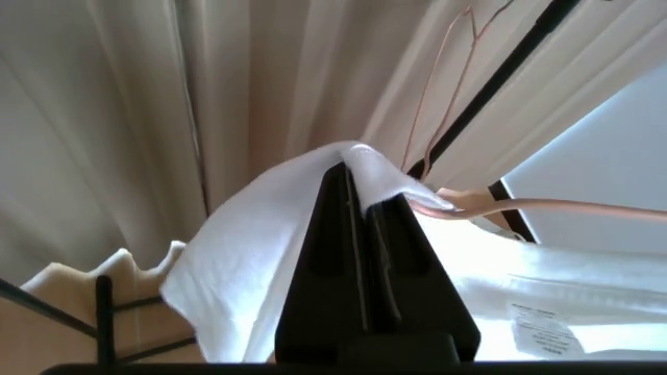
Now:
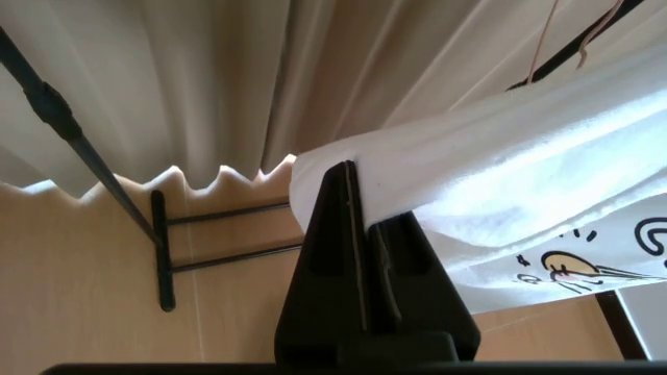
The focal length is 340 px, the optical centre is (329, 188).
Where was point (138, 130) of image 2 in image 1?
[68, 223]
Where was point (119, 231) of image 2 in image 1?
[59, 324]
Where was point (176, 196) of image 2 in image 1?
[125, 279]
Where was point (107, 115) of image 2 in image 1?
[30, 213]
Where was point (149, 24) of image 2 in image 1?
[53, 131]
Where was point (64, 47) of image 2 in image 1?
out of view
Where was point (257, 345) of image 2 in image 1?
out of view
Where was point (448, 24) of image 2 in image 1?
[358, 103]
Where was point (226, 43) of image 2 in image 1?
[141, 138]
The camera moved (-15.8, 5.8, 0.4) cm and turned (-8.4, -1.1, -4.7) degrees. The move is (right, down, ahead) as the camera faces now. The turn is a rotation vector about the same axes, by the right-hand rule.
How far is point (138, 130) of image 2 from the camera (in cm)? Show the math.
Same point in image 1: (68, 223)
Lens distortion: small
Corrected for the turn = (68, 223) rotated by (8.4, 1.1, 4.7) degrees = (78, 152)
Disparity in x = 78 - 138 = -60 px
Pixels from centre = 78 - 329 = -251 px
Depth = (focal length · move right - pixels from centre · move ahead) / disparity = (340 · (-15.8) - (-251) · 0.4) / (-60) = (-5372 - (-100.4)) / (-60) = -5271.6 / (-60) = 87.9 cm
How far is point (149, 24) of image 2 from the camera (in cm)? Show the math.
Same point in image 1: (53, 131)
Lens distortion: small
Corrected for the turn = (53, 131) rotated by (8.4, 1.1, 4.7) degrees = (60, 56)
Disparity in x = 60 - 149 = -89 px
Pixels from centre = 60 - 329 = -269 px
Depth = (focal length · move right - pixels from centre · move ahead) / disparity = (340 · (-15.8) - (-269) · 0.4) / (-89) = (-5372 - (-107.6)) / (-89) = -5264.4 / (-89) = 59.2 cm
